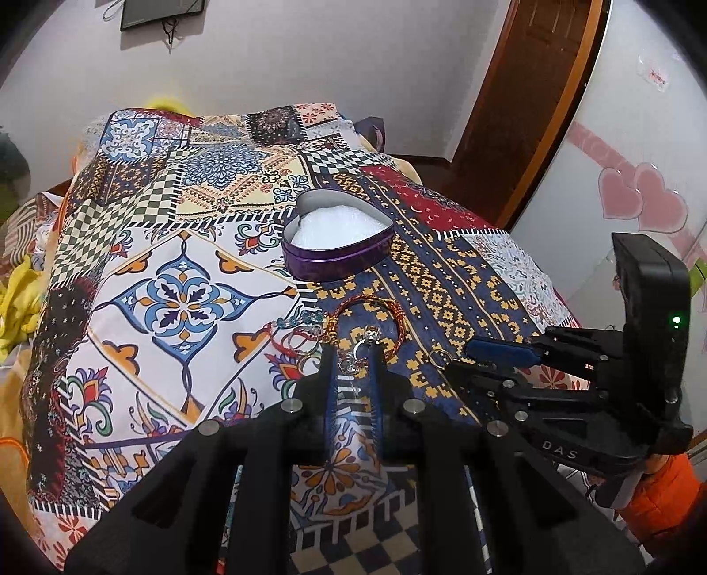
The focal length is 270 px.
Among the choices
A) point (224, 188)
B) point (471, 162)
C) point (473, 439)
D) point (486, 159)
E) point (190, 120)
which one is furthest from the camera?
point (471, 162)

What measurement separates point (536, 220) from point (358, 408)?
1.239 m

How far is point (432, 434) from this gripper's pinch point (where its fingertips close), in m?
0.068

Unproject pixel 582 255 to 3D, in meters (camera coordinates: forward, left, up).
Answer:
(0.816, -0.934, 0.123)

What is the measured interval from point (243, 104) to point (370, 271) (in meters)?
1.381

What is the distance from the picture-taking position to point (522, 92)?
1237mm

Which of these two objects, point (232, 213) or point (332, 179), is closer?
point (232, 213)

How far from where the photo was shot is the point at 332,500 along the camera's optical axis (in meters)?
0.110

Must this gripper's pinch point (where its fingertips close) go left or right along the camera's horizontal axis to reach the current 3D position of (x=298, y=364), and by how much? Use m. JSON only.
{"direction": "left", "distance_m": 0.038}

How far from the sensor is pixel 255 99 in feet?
3.611

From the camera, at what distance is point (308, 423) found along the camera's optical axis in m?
0.073

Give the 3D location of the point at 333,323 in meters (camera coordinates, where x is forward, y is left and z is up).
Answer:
(0.206, 0.016, -0.029)

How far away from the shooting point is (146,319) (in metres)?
0.151

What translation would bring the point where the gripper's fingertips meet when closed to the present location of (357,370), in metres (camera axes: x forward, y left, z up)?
(0.051, -0.002, -0.024)

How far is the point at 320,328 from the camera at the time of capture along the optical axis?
7.98 inches

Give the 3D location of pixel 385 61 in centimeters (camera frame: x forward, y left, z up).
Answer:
(121.6, -18.3, 134.4)

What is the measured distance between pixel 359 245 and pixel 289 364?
11.0cm

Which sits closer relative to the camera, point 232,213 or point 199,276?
point 199,276

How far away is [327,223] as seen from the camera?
25.7cm

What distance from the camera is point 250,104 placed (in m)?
1.110

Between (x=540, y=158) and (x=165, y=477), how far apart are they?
4.309ft

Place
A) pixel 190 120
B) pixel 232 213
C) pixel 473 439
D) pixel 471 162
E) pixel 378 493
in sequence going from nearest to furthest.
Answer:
pixel 473 439 < pixel 378 493 < pixel 232 213 < pixel 190 120 < pixel 471 162

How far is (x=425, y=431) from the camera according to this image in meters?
0.068

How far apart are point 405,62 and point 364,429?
1.885m

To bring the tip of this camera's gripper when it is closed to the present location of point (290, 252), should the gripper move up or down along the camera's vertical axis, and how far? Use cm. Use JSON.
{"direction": "up", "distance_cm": 6.1}

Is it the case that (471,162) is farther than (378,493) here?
Yes

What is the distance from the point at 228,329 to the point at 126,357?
0.078 m
